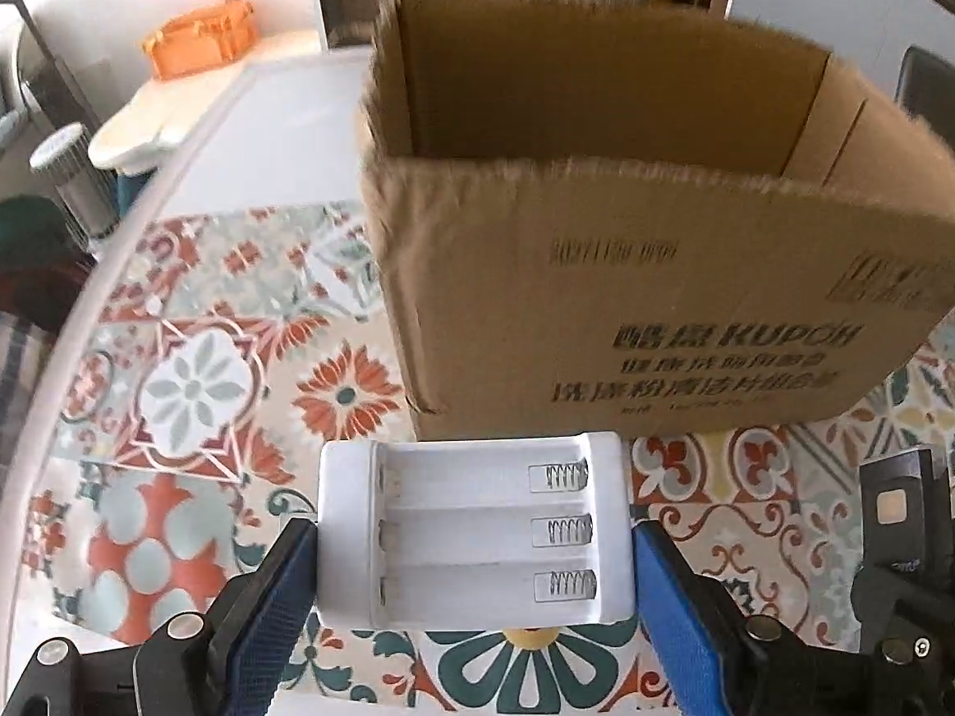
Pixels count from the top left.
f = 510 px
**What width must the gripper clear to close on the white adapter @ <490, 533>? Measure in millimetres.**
45 mm

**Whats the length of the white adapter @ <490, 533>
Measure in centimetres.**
7 cm

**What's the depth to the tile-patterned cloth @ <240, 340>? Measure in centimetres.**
26 cm

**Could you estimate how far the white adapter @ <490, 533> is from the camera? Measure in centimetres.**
11 cm

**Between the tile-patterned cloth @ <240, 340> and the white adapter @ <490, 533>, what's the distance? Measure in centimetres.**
21 cm

